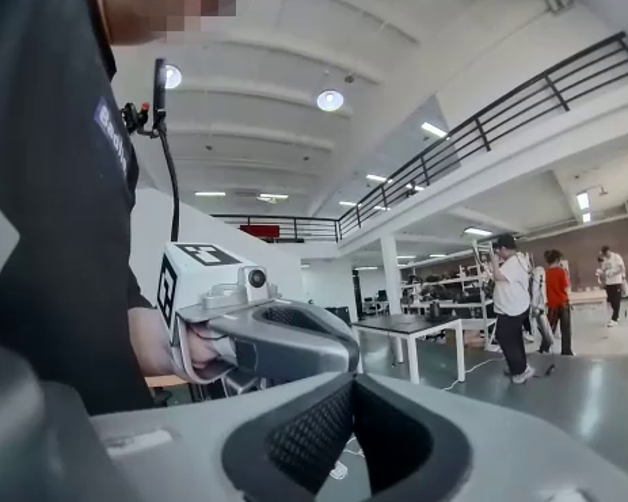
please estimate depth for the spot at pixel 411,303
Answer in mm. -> 3365 mm
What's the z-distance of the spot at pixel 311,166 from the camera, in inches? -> 266.2 in
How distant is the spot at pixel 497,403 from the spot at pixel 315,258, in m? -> 4.948 m
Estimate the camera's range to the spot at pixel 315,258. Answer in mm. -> 5574 mm
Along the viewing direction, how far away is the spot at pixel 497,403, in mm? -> 890 mm
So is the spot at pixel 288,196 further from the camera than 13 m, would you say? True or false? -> false
